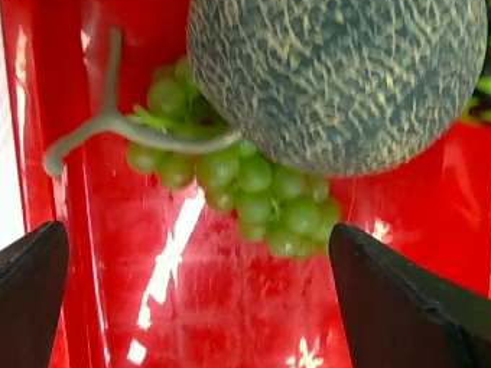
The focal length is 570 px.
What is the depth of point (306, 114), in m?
0.199
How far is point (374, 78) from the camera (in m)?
0.188
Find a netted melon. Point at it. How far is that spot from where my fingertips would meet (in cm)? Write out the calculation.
Where the fingertips would meet: at (202, 241), depth ≈ 14.9 cm
Netted melon: at (338, 39), depth ≈ 18.4 cm
Ahead = object depth - fingertip depth = 18.4 - 14.9 = 3.5 cm
Right of the fingertips ≈ 4.4 cm
Down from the fingertips ≈ -6.1 cm
Distance = √(ahead² + right² + down²) = √(3.5² + 4.4² + (-6.1)²) = 8.3 cm
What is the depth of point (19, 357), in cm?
11.1
